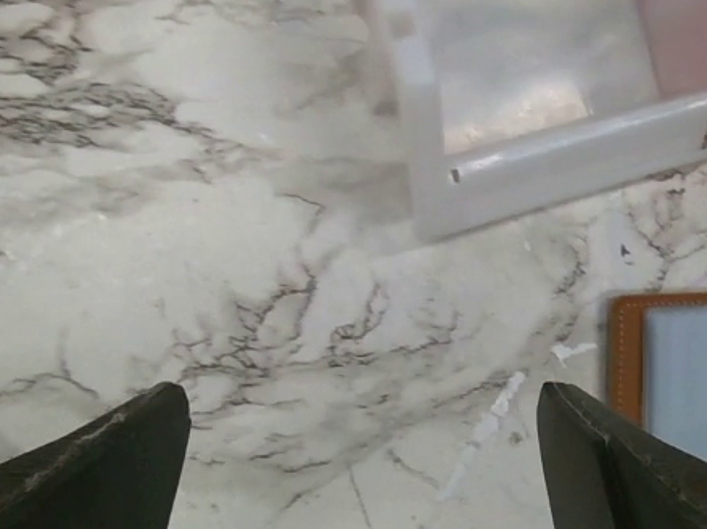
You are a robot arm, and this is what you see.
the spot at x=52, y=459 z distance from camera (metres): 0.10
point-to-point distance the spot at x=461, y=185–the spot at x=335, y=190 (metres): 0.06
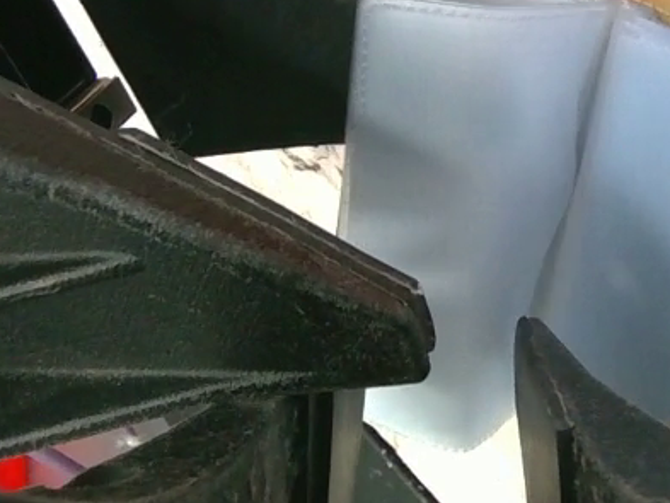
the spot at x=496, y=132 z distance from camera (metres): 0.12
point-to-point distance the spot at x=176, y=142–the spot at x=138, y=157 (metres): 0.07
